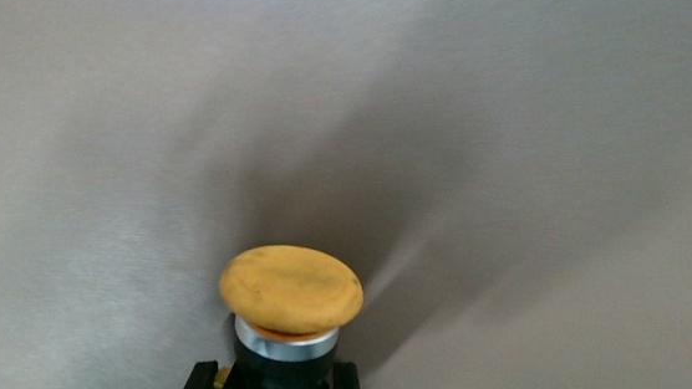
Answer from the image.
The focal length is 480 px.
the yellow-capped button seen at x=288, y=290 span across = 3.8 cm.
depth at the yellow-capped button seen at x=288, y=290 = 12.5 cm.
